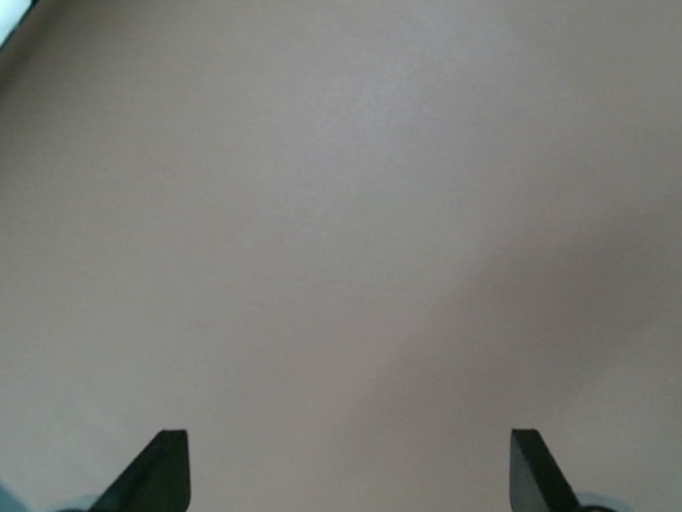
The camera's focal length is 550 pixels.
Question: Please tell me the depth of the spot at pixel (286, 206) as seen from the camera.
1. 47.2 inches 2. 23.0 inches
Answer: 2

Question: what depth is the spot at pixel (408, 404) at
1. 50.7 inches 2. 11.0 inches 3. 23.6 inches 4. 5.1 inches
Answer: 3

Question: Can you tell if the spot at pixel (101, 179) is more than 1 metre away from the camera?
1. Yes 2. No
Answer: 2

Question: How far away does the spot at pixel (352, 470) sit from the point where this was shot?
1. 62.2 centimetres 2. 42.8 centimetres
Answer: 1

